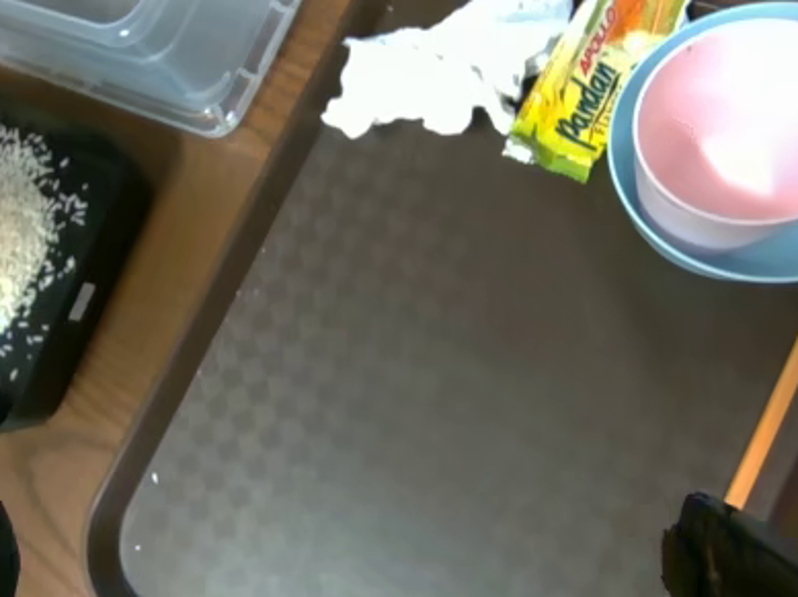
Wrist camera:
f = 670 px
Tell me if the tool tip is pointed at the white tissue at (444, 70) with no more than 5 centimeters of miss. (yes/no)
No.
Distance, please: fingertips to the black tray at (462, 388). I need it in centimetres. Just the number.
24
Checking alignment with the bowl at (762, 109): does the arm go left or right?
right
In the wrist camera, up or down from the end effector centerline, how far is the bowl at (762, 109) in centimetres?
4 up
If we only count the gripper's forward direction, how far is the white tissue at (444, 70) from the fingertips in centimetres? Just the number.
29
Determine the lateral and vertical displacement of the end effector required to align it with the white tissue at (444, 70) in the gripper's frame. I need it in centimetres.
6 right, 4 up
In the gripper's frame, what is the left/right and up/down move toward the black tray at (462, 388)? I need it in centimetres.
6 right, 10 down
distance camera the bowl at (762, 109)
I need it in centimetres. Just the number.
24
